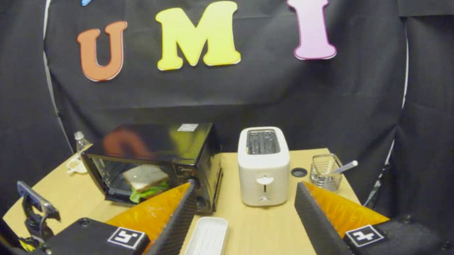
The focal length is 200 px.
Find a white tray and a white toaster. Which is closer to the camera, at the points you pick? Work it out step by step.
White tray: pixel (208, 240), depth ≈ 34.5 cm
White toaster: pixel (264, 158), depth ≈ 43.4 cm
Compare the depths: 34.5 < 43.4
Closer: white tray
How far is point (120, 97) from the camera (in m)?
0.848
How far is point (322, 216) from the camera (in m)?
0.089
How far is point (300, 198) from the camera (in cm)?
12.9
